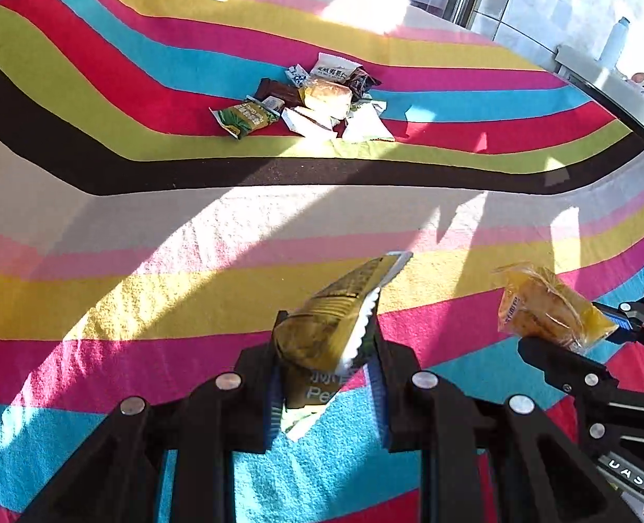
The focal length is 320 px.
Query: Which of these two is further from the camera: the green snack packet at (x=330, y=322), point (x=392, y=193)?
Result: point (x=392, y=193)
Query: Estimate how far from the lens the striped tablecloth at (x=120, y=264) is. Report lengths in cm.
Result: about 17.9 cm
